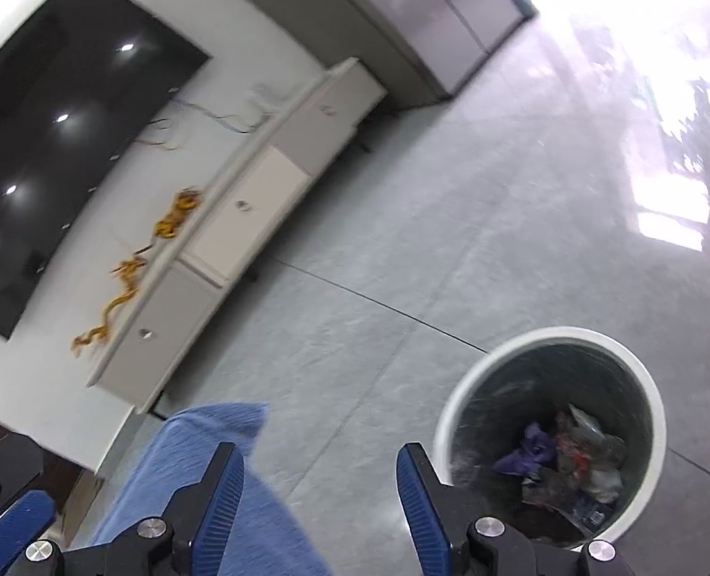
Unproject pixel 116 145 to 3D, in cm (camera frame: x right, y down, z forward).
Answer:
(-98.0, -65.0, 137.9)

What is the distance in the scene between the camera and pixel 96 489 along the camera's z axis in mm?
1707

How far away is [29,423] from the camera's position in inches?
54.15

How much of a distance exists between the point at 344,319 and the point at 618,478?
0.868 metres

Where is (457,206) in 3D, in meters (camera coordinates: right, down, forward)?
(0.302, -0.245, 1.124)

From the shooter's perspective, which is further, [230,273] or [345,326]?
[230,273]

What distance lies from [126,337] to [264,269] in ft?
2.222

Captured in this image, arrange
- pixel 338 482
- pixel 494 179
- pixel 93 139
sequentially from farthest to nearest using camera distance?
pixel 93 139
pixel 494 179
pixel 338 482

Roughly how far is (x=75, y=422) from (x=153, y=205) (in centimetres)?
114.6

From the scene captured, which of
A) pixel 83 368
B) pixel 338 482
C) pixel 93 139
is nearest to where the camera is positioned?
pixel 338 482

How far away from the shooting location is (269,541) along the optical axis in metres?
0.258

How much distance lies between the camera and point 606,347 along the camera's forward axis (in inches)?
13.90

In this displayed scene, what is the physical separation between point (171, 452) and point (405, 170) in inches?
52.05

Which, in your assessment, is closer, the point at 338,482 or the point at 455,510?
the point at 455,510

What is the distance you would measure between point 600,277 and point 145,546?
836mm

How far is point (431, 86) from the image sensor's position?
1544 mm

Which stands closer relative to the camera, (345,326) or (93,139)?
(345,326)

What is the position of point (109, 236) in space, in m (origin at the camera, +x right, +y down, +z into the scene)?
(-1.058, -0.264, 1.479)

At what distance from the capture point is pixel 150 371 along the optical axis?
1.433 m

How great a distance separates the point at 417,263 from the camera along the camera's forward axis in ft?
3.567

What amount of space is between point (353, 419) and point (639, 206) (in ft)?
2.759

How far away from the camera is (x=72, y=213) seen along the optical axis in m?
1.330

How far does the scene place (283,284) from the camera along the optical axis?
153.6cm
